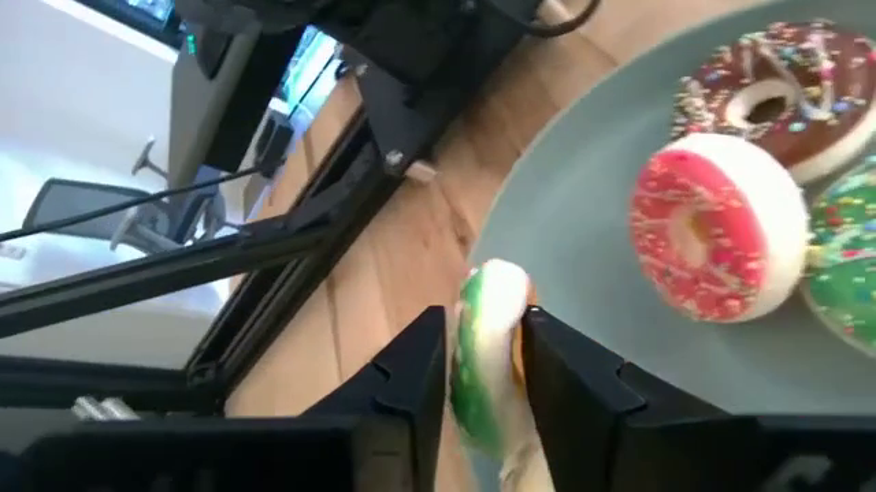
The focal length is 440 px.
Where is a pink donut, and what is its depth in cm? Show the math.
Pixel: (719, 207)
Opposite edges: (718, 135), (718, 321)
Apparent size = 321 - 135 = 186 px
Real size ≈ 4.6 cm
Depth = focal length · real size / apparent size = 440 · 4.6 / 186 = 10.9 cm
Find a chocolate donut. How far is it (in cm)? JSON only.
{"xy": [780, 90], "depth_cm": 11.6}
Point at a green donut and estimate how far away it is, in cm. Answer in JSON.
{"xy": [838, 286], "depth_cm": 9.6}
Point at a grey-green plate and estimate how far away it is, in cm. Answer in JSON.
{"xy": [768, 364], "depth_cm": 11.5}
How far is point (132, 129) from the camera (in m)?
2.739
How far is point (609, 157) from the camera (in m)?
0.163
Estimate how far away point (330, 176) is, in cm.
32.8
